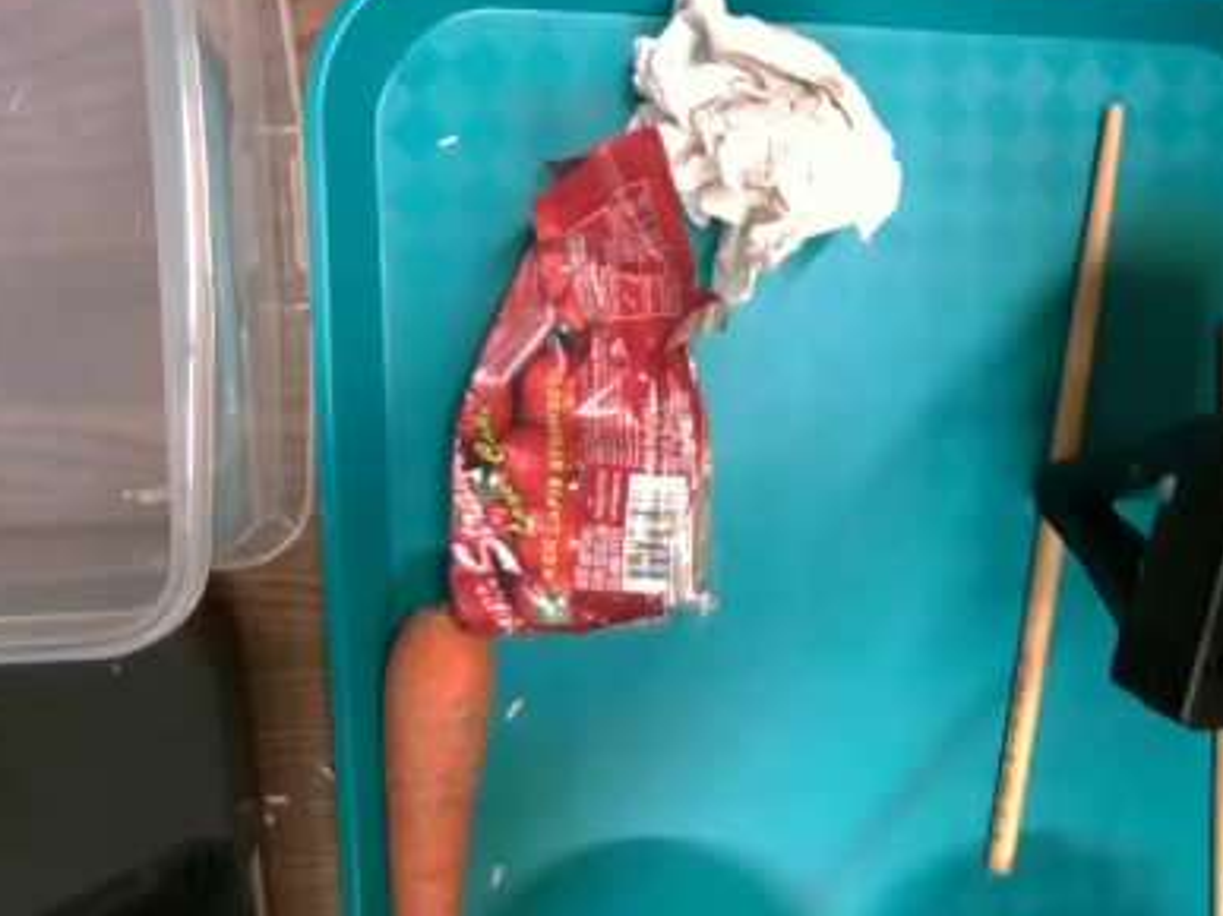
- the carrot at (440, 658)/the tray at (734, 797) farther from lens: the tray
